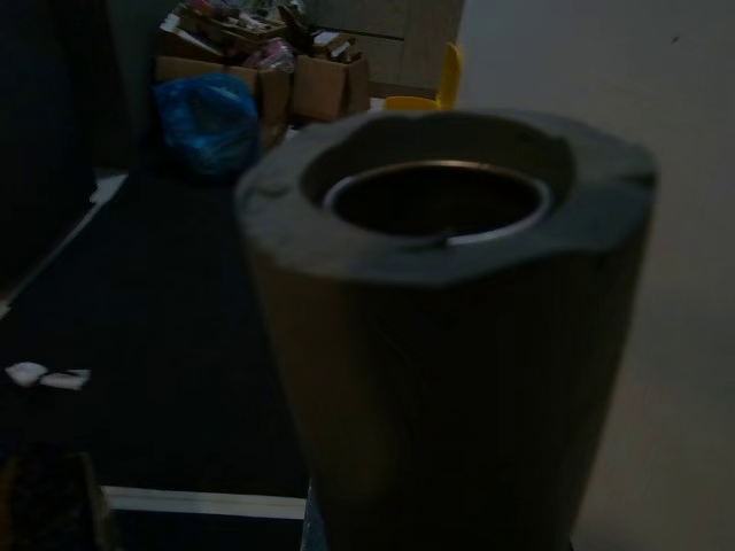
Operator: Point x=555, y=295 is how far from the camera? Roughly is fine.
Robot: 7cm
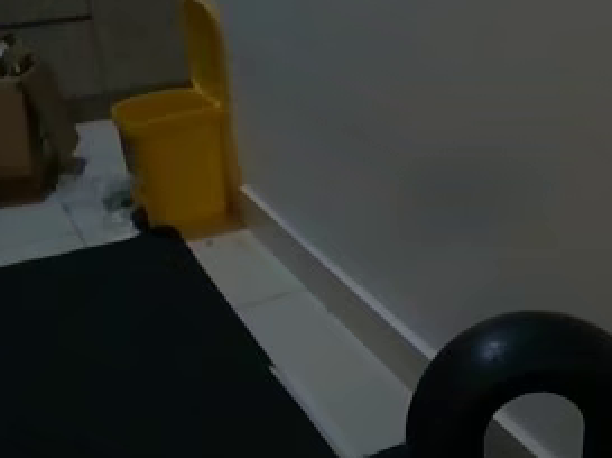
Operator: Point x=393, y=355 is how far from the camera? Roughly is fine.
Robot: 135cm
